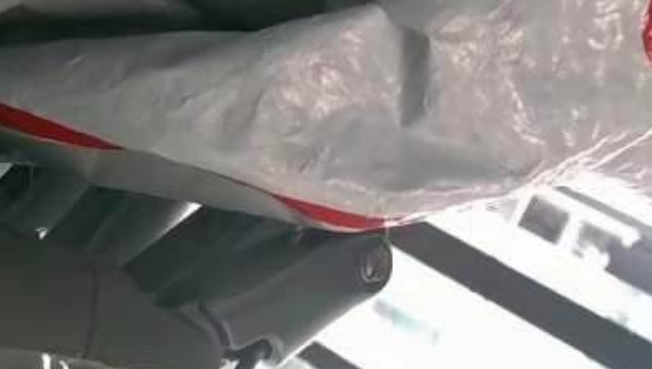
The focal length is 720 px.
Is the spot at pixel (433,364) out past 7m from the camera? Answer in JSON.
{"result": false}

